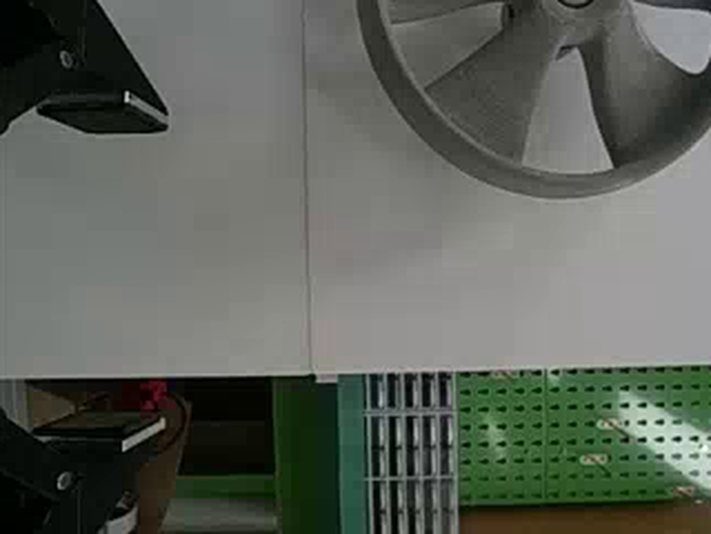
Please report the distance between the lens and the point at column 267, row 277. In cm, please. roughly 44.0 cm
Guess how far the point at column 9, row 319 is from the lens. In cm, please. roughly 45.1 cm
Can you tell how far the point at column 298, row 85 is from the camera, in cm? roughly 43.4 cm
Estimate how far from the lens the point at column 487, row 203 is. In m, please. roughly 0.429 m
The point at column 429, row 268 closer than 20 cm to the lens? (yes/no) no
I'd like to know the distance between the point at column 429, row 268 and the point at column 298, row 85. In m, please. roughly 0.202 m
